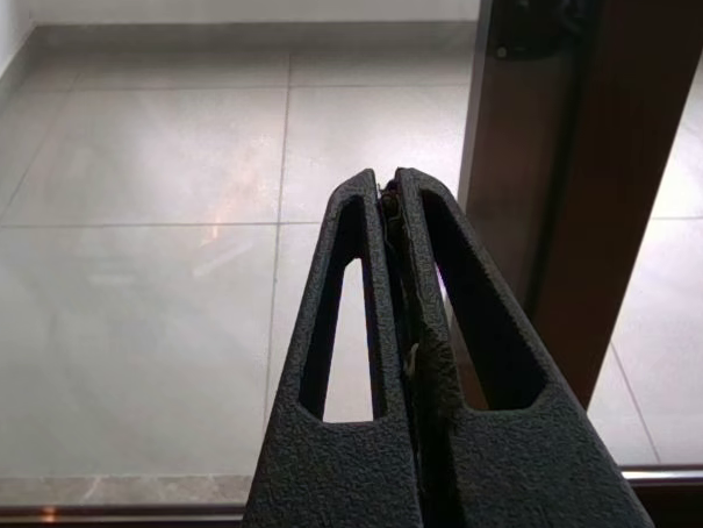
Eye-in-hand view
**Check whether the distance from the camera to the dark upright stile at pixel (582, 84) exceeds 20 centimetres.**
Yes

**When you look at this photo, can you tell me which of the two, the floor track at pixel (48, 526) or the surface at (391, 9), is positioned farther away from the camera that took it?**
The surface at (391, 9)

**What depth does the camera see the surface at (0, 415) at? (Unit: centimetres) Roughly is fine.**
Roughly 124 centimetres

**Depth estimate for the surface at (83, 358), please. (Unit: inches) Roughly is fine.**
Roughly 52 inches

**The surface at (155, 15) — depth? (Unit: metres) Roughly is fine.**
Roughly 2.22 metres

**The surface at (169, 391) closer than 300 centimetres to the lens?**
Yes

